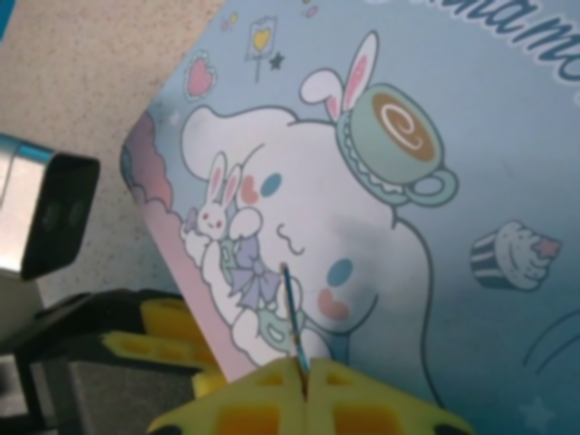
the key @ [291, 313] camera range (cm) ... 10.3
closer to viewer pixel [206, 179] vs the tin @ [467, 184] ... tin @ [467, 184]
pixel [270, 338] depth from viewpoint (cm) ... 10.9
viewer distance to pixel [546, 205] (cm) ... 8.0
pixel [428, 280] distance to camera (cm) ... 8.9
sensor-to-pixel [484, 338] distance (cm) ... 8.0
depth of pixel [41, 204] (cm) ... 12.6
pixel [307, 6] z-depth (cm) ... 13.2
